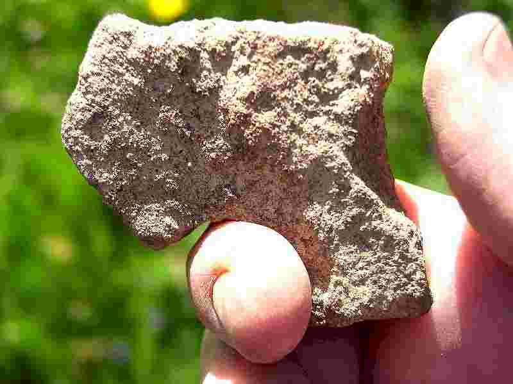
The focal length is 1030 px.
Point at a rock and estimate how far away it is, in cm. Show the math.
Pixel: (254, 148)
Opposite edges: (88, 53), (421, 245)
Span in pixels = √((421 − 88)² + (245 − 53)²) = 384 px
True span ≈ 5.7 cm
Depth = focal length × true span / span in pixels = 1030 × 5.7 / 384 = 15.3 cm
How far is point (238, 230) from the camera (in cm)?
15.3
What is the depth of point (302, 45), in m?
0.148
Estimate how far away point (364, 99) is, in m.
0.148
